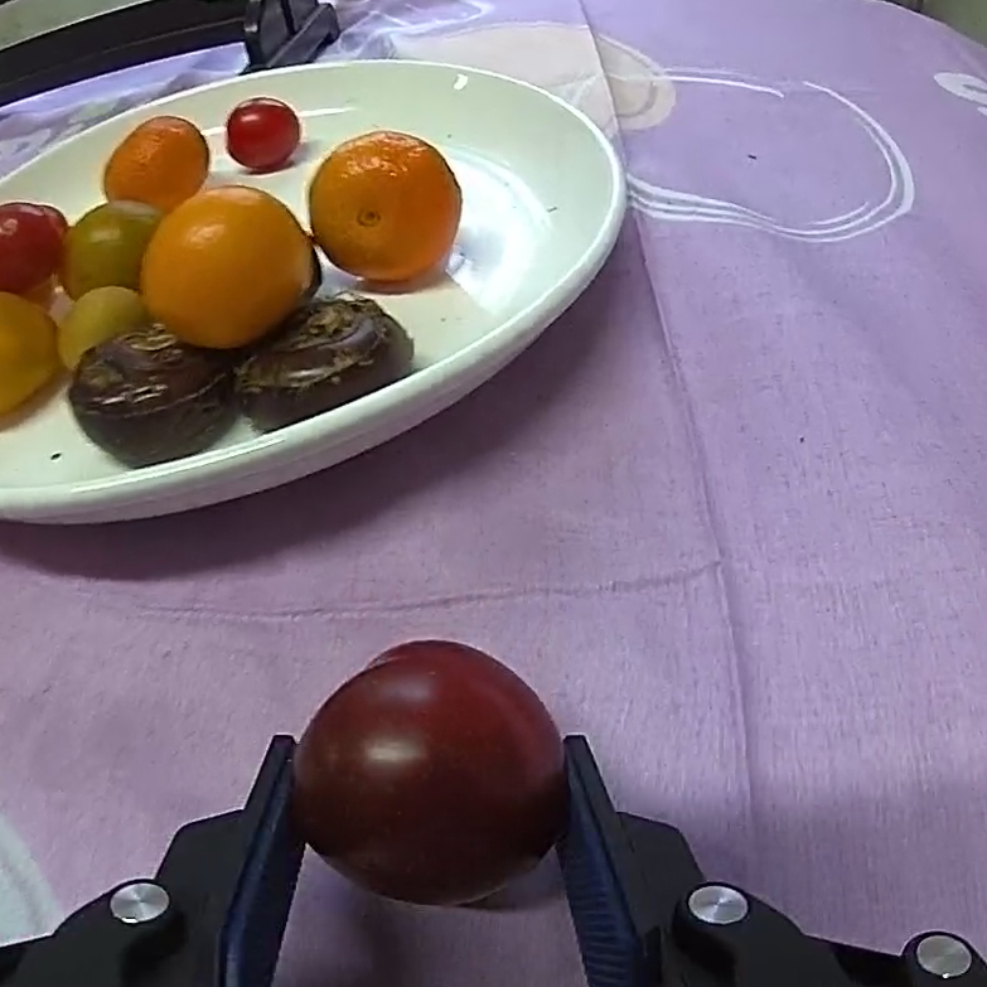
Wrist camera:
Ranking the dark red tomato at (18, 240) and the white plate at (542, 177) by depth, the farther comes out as the white plate.
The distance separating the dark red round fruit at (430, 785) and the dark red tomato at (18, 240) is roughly 19.0 cm.
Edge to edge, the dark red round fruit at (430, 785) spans 3.7 cm.
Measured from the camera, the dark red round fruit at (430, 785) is 9.7 cm away.
